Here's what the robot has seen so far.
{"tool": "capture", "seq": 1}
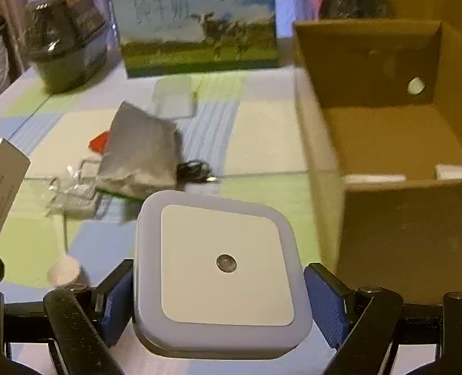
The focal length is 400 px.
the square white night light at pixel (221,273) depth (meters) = 0.12
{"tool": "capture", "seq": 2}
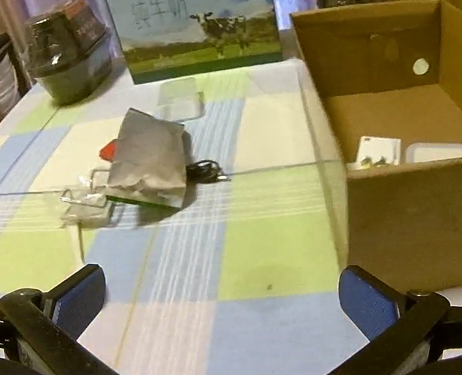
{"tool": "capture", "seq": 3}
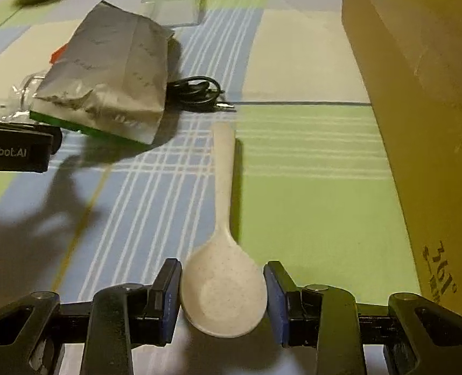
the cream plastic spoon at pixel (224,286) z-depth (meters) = 0.14
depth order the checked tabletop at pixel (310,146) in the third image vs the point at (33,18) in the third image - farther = point at (33,18) in the third image
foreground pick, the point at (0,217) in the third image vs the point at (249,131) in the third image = point at (0,217) in the third image
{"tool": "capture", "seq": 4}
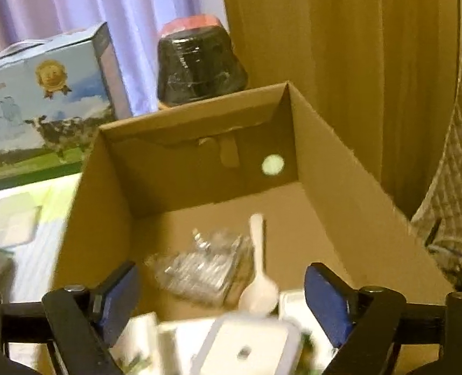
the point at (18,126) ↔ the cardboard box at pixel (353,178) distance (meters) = 0.49
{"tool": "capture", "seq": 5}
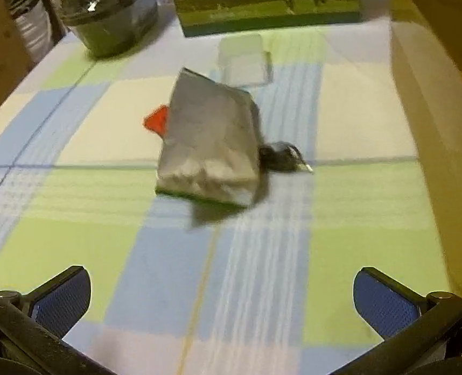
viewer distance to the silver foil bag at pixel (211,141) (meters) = 0.33
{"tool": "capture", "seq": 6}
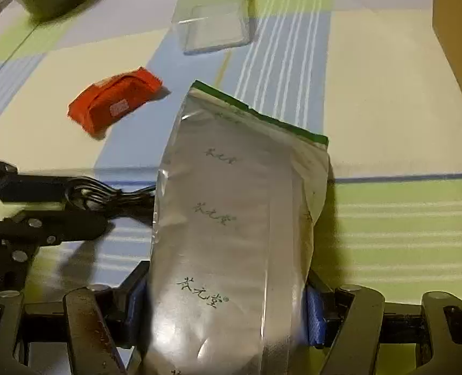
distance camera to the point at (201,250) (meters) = 0.12
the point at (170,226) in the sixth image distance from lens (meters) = 0.12
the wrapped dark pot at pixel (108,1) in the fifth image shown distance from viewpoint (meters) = 0.53
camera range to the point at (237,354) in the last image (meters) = 0.10
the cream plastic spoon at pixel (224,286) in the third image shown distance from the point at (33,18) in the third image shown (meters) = 0.48
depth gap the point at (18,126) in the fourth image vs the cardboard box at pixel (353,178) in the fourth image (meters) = 0.26
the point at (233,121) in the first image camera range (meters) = 0.55
